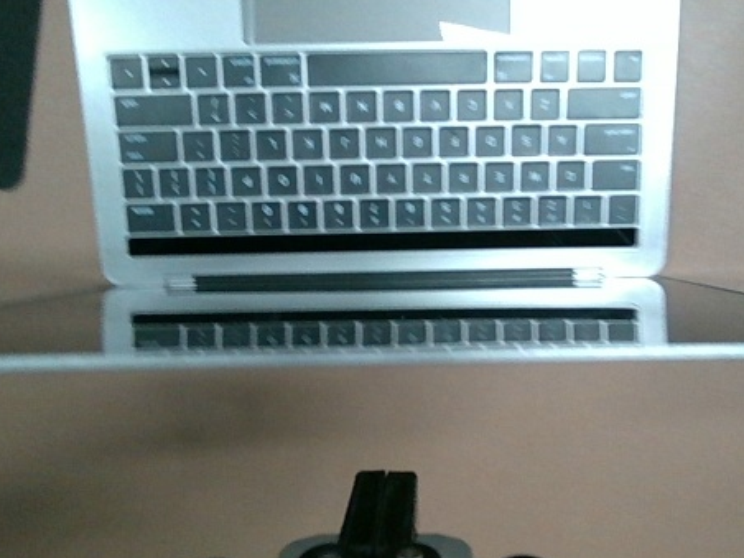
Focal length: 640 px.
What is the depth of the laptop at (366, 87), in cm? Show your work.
True size ≈ 30.4 cm
Edges: (81, 87), (674, 87)
Size in pixels = 674 - 81 = 593 px
Depth = focal length × true size / size in pixels = 640 × 30.4 / 593 = 32.8 cm
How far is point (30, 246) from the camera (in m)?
0.341
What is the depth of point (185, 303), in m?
0.319
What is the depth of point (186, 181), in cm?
33.2
